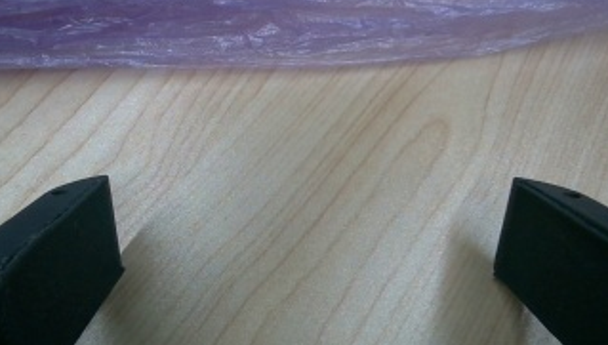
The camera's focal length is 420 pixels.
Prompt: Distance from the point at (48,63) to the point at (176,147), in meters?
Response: 0.051 metres

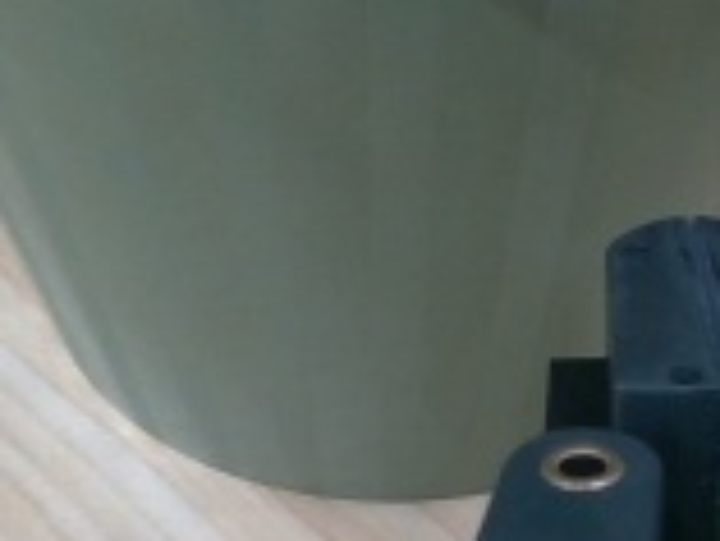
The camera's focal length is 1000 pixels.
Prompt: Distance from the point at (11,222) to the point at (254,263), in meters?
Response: 0.052 metres

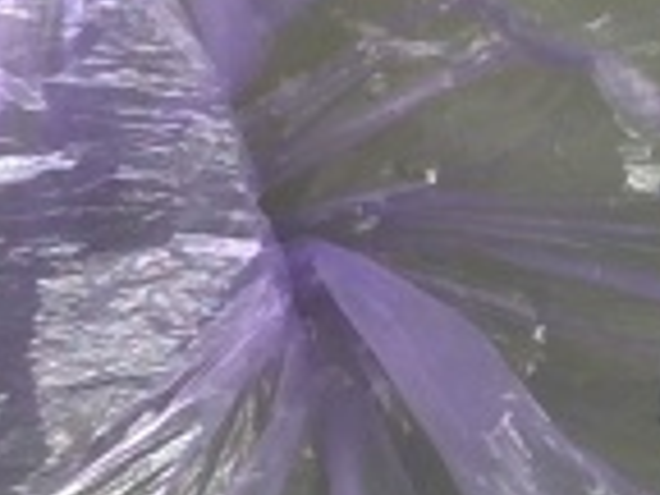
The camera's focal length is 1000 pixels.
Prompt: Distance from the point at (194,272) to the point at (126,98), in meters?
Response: 0.031 metres

